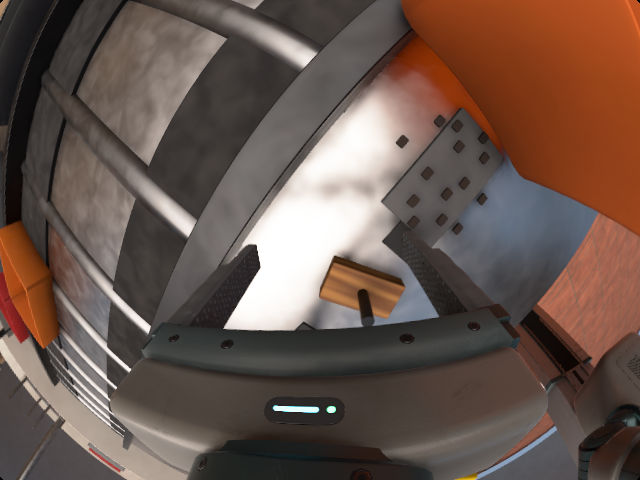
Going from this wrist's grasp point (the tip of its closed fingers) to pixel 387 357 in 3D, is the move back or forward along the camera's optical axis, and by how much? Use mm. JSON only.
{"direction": "back", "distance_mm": 147}

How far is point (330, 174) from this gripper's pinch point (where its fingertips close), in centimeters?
13.2

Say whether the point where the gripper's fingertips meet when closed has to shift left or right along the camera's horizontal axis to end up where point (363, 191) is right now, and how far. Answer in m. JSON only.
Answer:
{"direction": "right", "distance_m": 0.048}

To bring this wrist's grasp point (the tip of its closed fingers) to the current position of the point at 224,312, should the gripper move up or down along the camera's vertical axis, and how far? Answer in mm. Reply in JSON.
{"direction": "down", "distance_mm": 36}

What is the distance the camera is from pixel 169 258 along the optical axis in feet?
1.120

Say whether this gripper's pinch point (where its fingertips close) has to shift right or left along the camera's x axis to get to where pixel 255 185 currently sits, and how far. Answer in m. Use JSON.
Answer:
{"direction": "left", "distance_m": 0.071}

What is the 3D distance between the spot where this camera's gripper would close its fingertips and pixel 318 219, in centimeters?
12.0

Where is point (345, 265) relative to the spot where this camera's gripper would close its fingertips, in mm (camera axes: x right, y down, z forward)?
(25, 25, 107)

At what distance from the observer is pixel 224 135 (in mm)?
276

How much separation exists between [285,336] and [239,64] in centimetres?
32.5

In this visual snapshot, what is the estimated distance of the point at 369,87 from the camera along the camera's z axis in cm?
26.0

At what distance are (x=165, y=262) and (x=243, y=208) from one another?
227 millimetres

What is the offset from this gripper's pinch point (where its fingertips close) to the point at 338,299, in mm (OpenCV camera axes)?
(18, 74, 121)

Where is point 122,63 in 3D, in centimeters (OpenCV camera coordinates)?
(-36.0, -32.1, 24.3)

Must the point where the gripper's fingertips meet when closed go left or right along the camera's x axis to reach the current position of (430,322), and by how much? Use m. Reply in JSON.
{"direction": "right", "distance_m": 0.028}

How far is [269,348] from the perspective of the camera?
69 mm

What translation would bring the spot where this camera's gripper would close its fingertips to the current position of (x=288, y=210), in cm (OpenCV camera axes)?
(-5.1, -4.9, 11.2)

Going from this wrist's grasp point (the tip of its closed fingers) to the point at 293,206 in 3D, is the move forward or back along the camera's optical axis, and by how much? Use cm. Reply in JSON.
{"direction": "forward", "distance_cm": 11.0}

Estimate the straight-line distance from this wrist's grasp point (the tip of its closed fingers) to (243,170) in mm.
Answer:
113

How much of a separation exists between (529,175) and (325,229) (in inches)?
11.18
